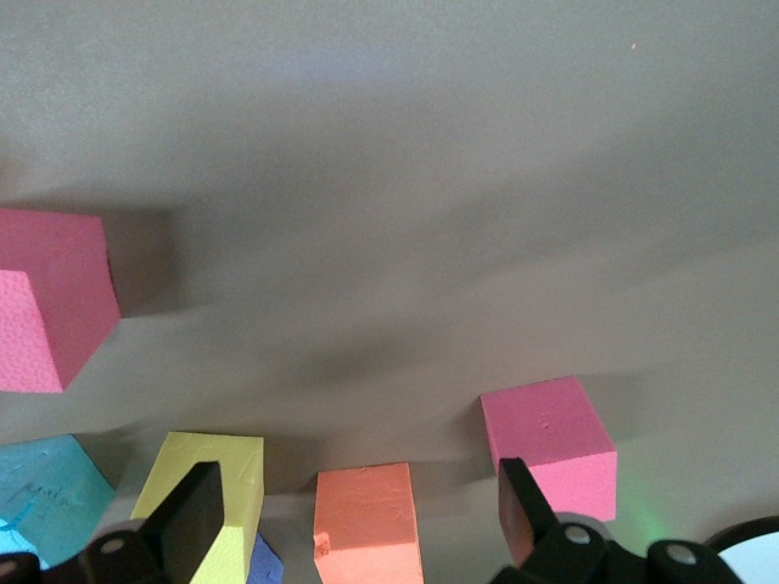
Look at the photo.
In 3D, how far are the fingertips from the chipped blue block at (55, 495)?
227 millimetres

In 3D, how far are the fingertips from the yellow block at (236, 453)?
158 millimetres

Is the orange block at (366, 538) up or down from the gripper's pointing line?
down

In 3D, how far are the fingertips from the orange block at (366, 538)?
142 millimetres

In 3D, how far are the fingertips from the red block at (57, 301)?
147 millimetres

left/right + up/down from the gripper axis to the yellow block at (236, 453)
left 84 millimetres, down 53 millimetres

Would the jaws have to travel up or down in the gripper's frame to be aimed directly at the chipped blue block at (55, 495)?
down

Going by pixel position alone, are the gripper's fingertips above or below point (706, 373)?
below

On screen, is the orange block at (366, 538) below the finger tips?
yes

